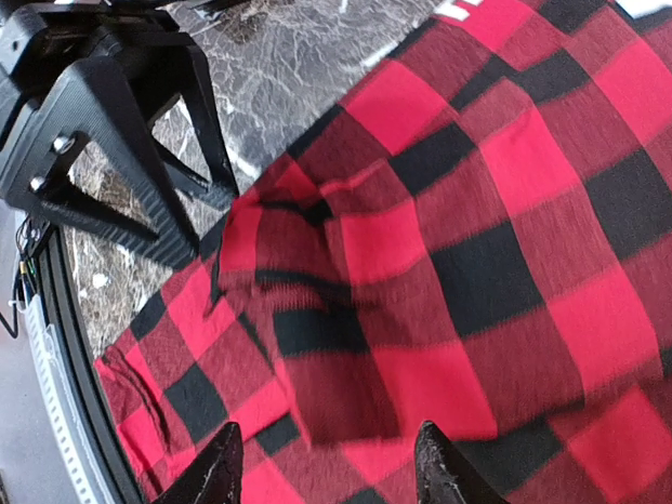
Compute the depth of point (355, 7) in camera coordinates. 209 mm, roughly.
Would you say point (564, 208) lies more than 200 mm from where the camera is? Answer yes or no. No.
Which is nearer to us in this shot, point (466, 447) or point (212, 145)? Point (466, 447) is nearer.
